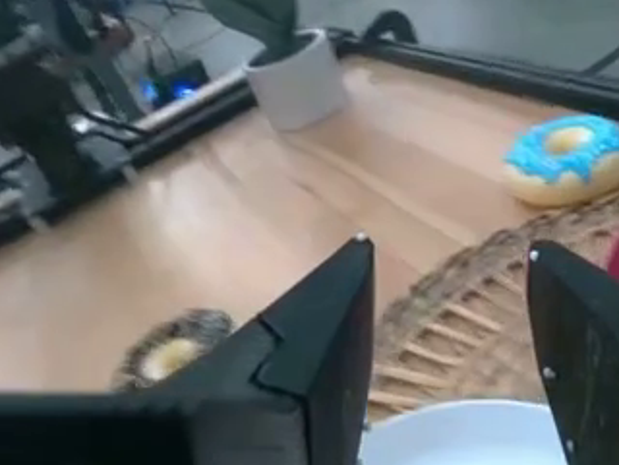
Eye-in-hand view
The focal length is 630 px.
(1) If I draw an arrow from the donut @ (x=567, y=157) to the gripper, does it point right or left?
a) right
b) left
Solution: b
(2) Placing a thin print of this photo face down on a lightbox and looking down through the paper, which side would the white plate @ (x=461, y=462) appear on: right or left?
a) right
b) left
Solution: b
